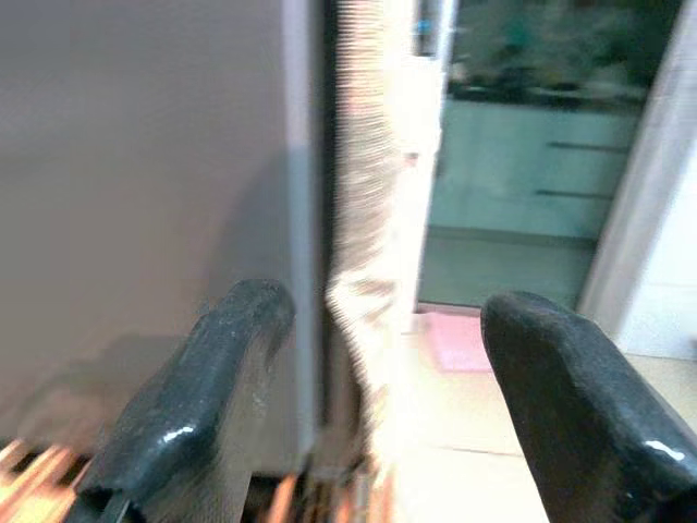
Of the spot at (296,235) and the spot at (175,15), the one with the larger depth is the spot at (296,235).
The vector from the spot at (296,235) to the spot at (548,472) has a length of 17.0 cm.
From the look of it, the spot at (463,506) is 95.4 cm from the camera.
The spot at (248,50) has a depth from the camera of 18.3 cm.
From the viewpoint of this photo, the spot at (548,472) is 7.2 cm away.
